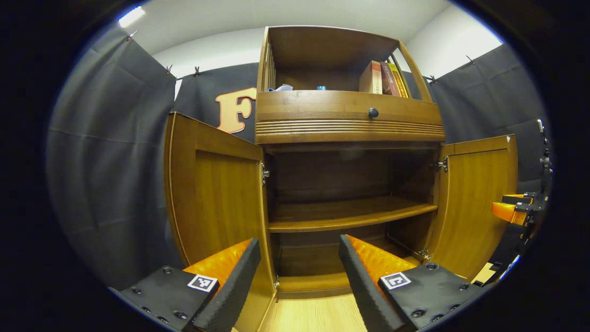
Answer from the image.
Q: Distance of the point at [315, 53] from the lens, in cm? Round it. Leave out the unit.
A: 67
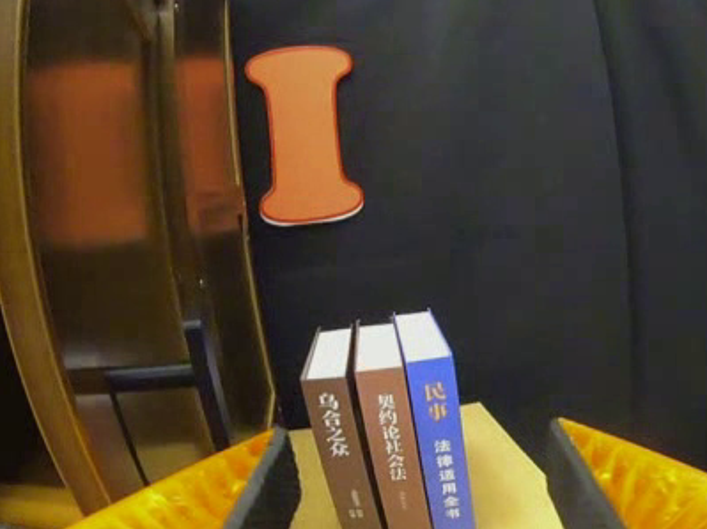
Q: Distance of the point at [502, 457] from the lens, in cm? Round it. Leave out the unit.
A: 74
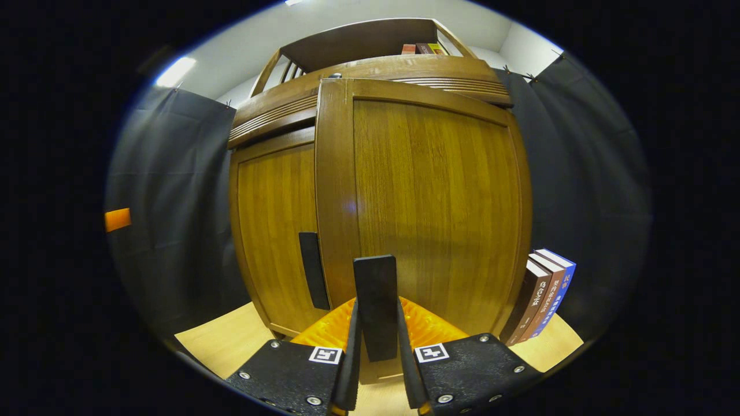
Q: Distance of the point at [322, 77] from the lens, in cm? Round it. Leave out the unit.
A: 26
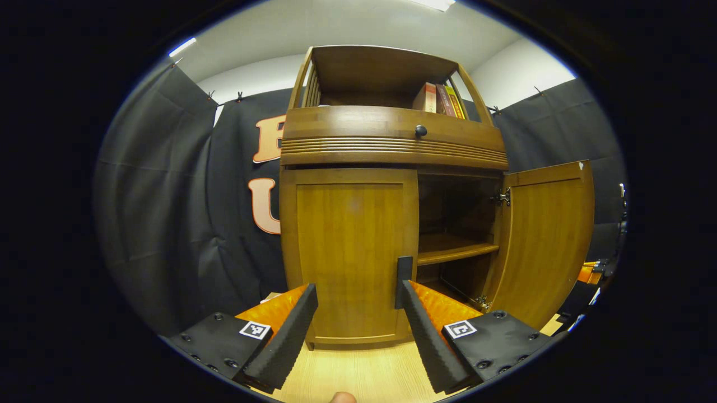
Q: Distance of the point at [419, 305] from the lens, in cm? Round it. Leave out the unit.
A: 10
